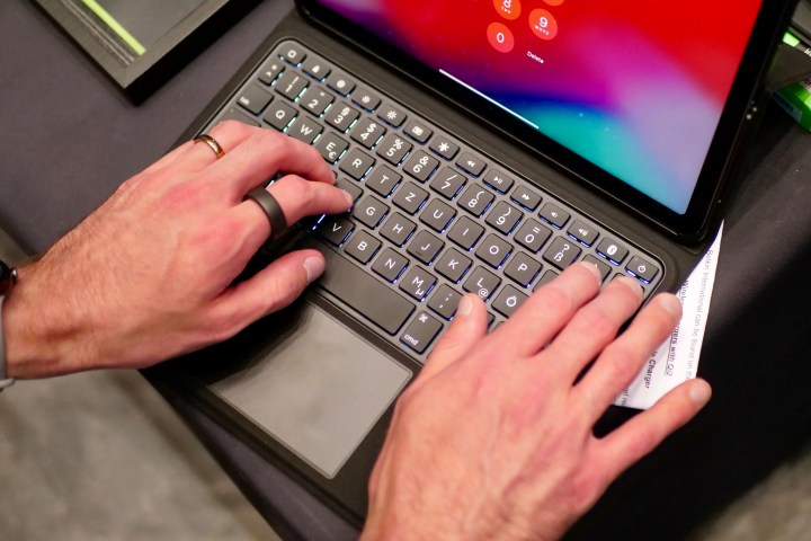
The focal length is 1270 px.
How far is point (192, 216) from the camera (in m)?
0.64
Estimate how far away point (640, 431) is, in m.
0.58
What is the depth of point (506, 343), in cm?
59.4
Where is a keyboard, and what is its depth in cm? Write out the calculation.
Position in the image: (421, 206)
Opposite edges: (239, 91), (648, 294)
Apparent size = sqrt((648 - 239)**2 + (294 - 91)**2) = 457 px
Actual size ~ 23.4 cm
Depth = focal length * actual size / apparent size = 1270 * 23.4 / 457 = 65.0 cm
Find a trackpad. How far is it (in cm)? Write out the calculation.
Position in the image: (318, 389)
Opposite edges: (214, 391), (408, 380)
Apparent size = sqrt((408 - 214)**2 + (391 - 380)**2) = 194 px
Actual size ~ 9.7 cm
Depth = focal length * actual size / apparent size = 1270 * 9.7 / 194 = 63.5 cm
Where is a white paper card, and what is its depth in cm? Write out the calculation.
Position in the image: (679, 343)
Opposite edges: (643, 408), (722, 225)
Apparent size = sqrt((722 - 643)**2 + (408 - 225)**2) = 199 px
Actual size ~ 9.7 cm
Depth = focal length * actual size / apparent size = 1270 * 9.7 / 199 = 61.9 cm
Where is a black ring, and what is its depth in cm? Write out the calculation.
Position in the image: (269, 210)
Opposite edges: (255, 188), (283, 231)
Apparent size = sqrt((283 - 255)**2 + (231 - 188)**2) = 51 px
Actual size ~ 2.6 cm
Depth = focal length * actual size / apparent size = 1270 * 2.6 / 51 = 64.7 cm
